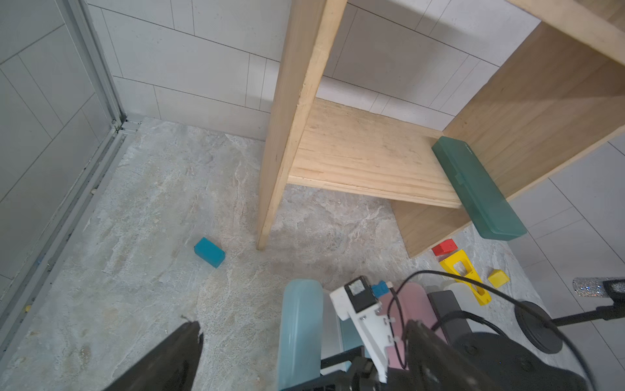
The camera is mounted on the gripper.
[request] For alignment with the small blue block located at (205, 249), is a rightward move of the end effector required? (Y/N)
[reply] N
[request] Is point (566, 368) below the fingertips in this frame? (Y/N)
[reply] Y
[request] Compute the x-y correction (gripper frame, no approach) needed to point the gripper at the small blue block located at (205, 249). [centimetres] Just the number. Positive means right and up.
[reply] -17.6, -15.4
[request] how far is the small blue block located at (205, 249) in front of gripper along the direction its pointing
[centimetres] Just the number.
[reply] 25.5
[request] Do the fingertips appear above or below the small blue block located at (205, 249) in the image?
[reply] below
